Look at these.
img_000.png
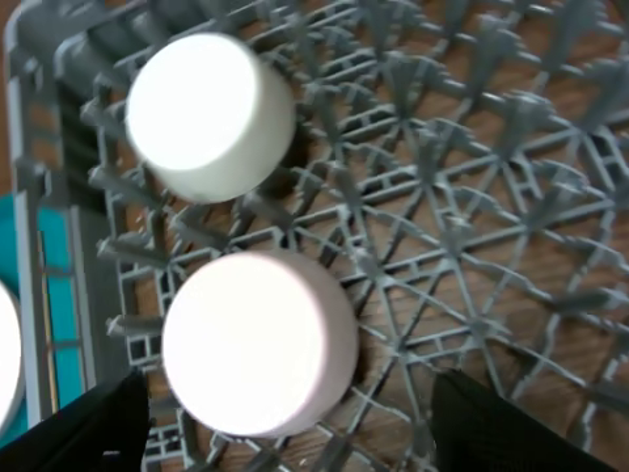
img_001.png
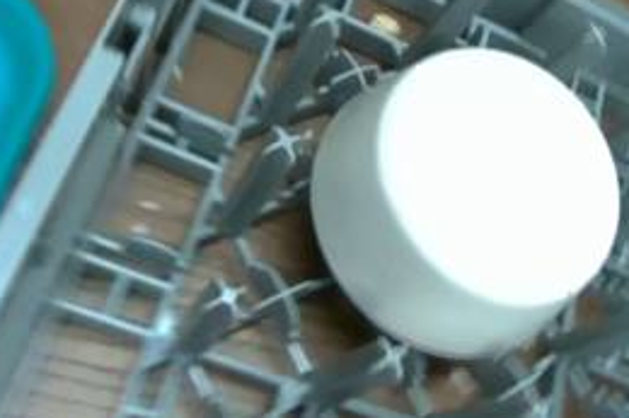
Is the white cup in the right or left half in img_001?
right
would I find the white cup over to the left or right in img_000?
left
